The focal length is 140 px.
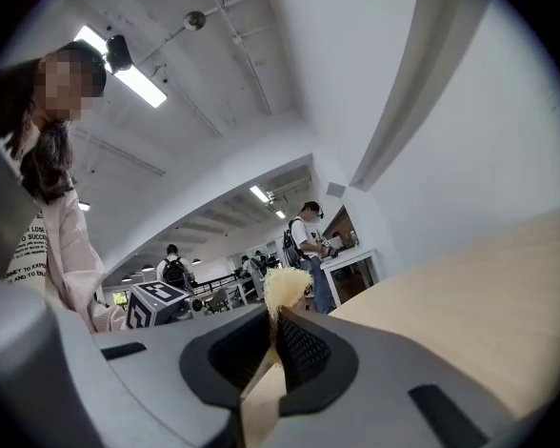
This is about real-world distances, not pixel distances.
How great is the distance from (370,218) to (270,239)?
153.04 inches

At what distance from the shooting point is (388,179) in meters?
1.027

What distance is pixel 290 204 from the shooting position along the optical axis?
5162 millimetres

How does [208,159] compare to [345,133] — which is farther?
[208,159]

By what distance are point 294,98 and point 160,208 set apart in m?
3.113

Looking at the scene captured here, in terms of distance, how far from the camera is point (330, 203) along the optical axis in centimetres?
317.5

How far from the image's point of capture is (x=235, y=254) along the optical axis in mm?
5037

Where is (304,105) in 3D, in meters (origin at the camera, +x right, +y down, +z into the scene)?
(0.338, -1.621, 1.660)

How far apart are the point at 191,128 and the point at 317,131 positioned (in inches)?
80.74

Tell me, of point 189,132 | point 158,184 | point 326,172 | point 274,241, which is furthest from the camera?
point 274,241

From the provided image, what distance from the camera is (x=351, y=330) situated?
0.209 feet

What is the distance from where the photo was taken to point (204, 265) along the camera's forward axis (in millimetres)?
5245

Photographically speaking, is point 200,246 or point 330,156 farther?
point 200,246

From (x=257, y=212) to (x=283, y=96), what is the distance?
3.796 metres

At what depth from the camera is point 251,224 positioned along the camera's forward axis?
520.1 cm

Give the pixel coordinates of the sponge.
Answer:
(284, 286)

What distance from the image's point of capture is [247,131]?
83.85 inches

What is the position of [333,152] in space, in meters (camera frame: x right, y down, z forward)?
(0.636, -0.842, 1.571)
